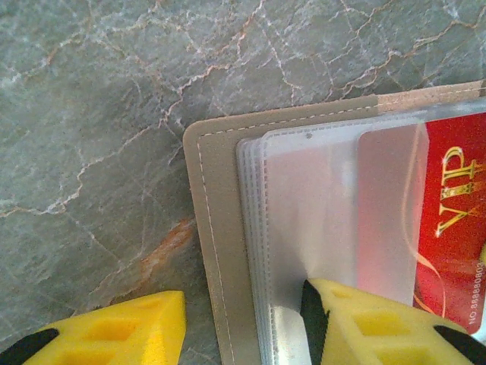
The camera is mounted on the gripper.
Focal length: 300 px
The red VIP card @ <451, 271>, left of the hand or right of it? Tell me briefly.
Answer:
My answer: right.
